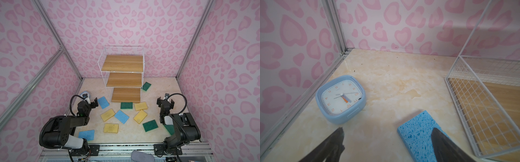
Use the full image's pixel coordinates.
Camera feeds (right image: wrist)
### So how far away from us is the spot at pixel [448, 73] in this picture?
About 283 mm.

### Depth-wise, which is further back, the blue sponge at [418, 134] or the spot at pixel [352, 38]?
The spot at pixel [352, 38] lies farther out.

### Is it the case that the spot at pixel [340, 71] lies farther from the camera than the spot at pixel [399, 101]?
Yes

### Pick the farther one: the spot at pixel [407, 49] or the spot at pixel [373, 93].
The farther one is the spot at pixel [407, 49].

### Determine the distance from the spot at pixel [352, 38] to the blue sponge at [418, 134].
Estimated: 451 mm.

